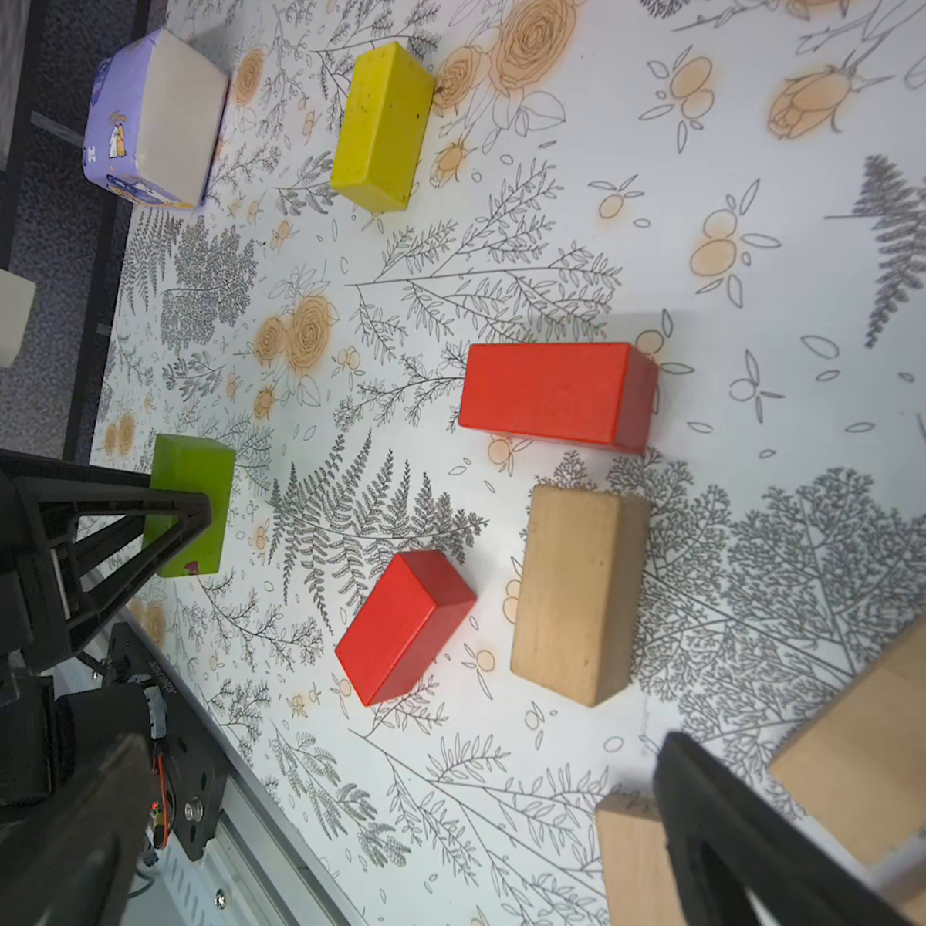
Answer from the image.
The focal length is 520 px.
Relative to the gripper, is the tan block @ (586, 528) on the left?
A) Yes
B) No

B) No

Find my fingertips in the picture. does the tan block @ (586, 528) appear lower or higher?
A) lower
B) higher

B) higher

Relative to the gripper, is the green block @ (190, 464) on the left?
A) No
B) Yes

B) Yes

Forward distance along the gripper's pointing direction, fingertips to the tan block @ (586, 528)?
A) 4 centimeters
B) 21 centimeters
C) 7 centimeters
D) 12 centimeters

C) 7 centimeters

